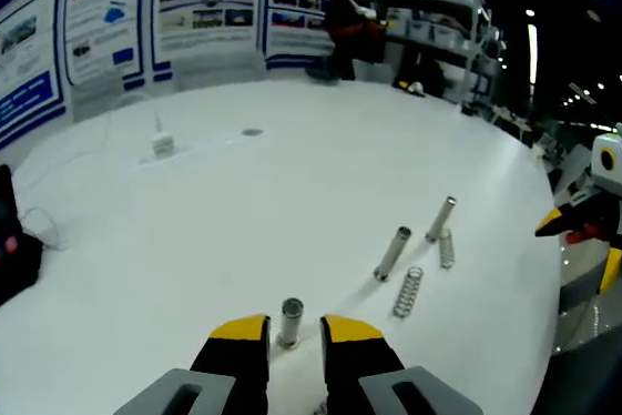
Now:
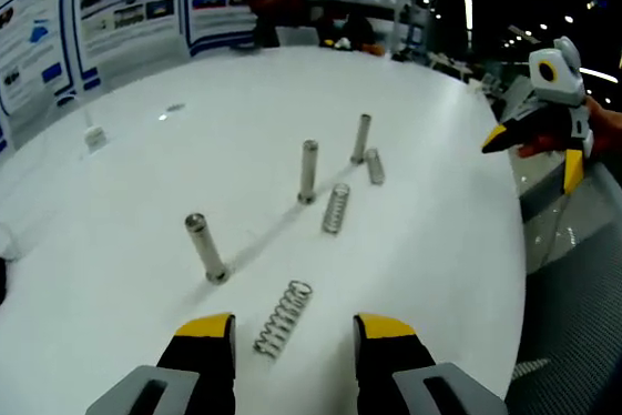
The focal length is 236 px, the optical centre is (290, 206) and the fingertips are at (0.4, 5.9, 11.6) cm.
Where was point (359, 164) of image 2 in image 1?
[432, 242]
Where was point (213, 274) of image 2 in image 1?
[284, 340]
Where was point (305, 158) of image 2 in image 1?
[395, 243]
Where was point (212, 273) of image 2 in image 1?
[283, 339]
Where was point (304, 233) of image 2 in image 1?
[375, 312]
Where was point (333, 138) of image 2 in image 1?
[403, 201]
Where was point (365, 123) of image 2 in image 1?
[449, 206]
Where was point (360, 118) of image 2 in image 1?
[445, 200]
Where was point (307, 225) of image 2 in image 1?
[379, 305]
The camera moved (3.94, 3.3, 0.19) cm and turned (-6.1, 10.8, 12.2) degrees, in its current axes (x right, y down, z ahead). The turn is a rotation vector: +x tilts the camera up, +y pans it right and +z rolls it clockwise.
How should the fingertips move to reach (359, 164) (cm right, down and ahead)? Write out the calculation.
In image 1: (432, 242)
Lens distortion: too large to triangulate
Estimated depth ≈ 25.9 cm
Right of the camera ≈ 7.9 cm
Down from the camera ≈ -4.8 cm
From the fingertips = (right, down, depth) - fingertips = (7.9, -4.8, 25.9) - (0.4, 5.9, 11.6) = (7.5, -10.7, 14.3) cm
Would the fingertips close on that exact spot? no
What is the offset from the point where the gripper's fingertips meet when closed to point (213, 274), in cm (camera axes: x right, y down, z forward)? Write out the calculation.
In image 1: (284, 340)
Lens distortion: too large to triangulate
Estimated depth ≈ 14.7 cm
Right of the camera ≈ -5.2 cm
Down from the camera ≈ 4.6 cm
From the fingertips = (right, down, depth) - fingertips = (-5.2, 4.6, 14.7) - (0.4, 5.9, 11.6) = (-5.6, -1.3, 3.1) cm
Would the fingertips close on that exact spot? no
